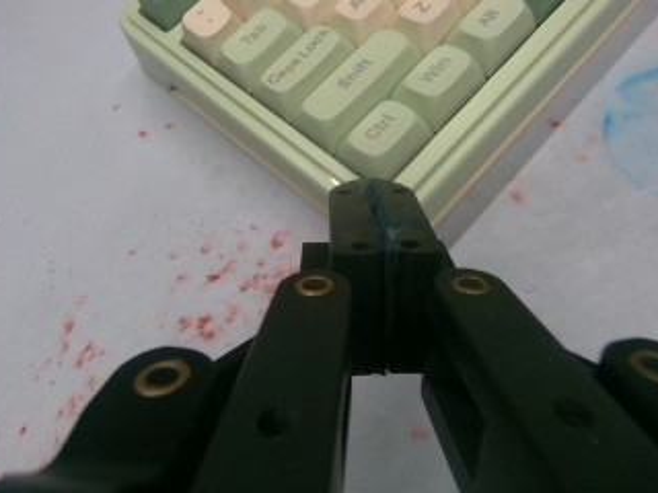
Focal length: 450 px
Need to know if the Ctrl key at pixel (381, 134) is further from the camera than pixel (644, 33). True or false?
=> false
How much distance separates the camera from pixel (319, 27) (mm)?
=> 139 mm
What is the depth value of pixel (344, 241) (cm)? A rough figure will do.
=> 8 cm
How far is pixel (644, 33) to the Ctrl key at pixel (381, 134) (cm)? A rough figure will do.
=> 10 cm
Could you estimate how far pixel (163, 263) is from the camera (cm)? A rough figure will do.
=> 16 cm
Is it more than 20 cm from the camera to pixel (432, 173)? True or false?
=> false
